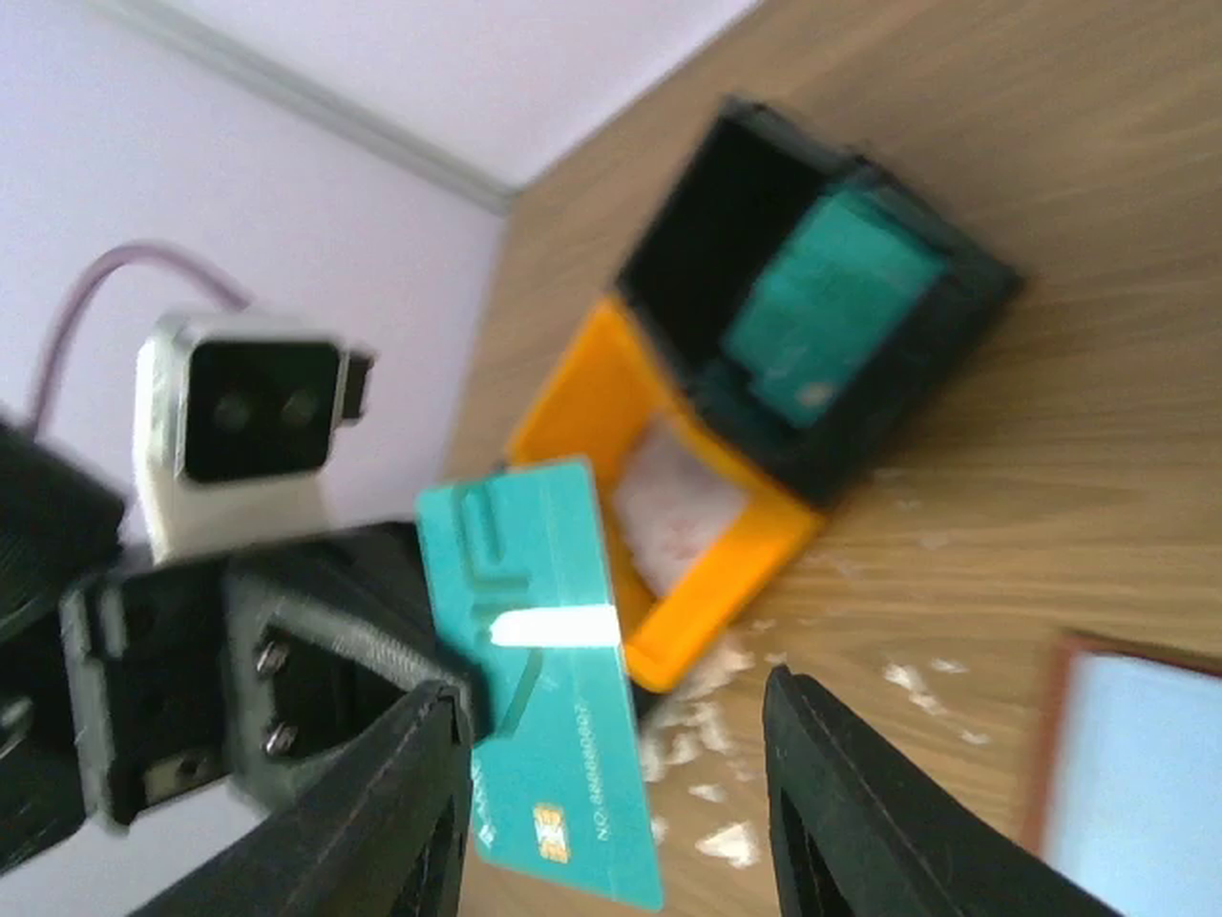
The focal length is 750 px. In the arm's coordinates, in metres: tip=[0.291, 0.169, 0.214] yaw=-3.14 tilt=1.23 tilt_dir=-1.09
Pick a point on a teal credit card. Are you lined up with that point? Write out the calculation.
Teal credit card: pixel (516, 562)
Spot straight below the gripper: (1198, 806)
Offset right in the image ≈ -0.047 m
Offset up in the image ≈ 0.040 m
Image right, in the arm's axes = (cos(yaw), sin(yaw)) = (cos(-3.14), sin(-3.14)) = (-1.000, -0.002)
Image up, in the arm's axes = (-sin(yaw), cos(yaw)) = (0.002, -1.000)
Move = offset right × image right + offset up × image up = -0.047 × (-1.000, -0.002) + 0.040 × (0.002, -1.000) = (0.047, -0.040) m
Target = tip + move = (0.291, 0.169) + (0.047, -0.040) = (0.338, 0.129) m
Length of the move = √(0.047² + (-0.040)²) = 0.062 m
Lined up (within 0.02 m)? 0.062 ≥ 0.02, so no
